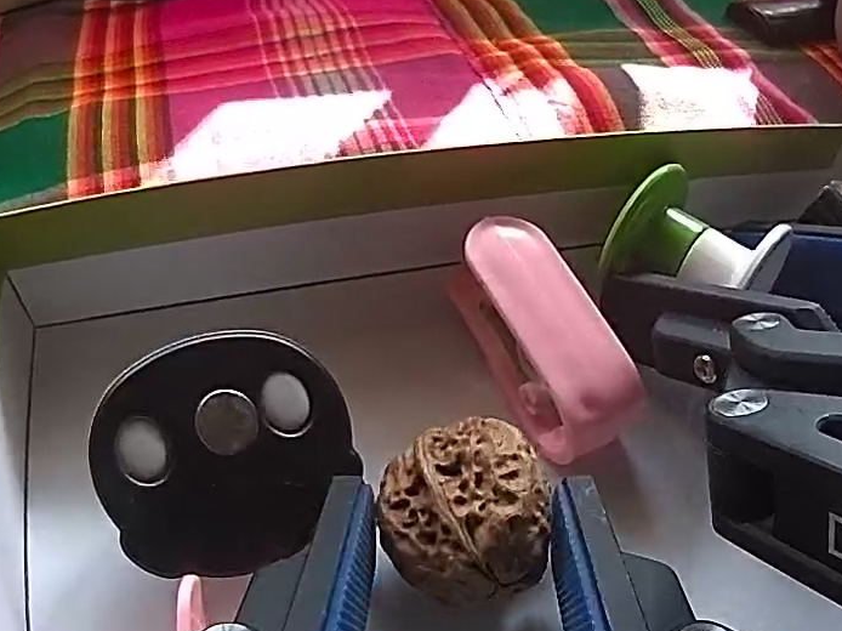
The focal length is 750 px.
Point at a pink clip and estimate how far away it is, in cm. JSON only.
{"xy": [570, 385], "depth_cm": 13.0}
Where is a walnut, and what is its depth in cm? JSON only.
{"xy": [462, 505], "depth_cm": 11.0}
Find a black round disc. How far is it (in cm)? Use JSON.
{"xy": [220, 439], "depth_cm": 11.3}
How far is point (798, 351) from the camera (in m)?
0.092
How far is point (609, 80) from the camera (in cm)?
22.5
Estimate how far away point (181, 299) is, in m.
0.153
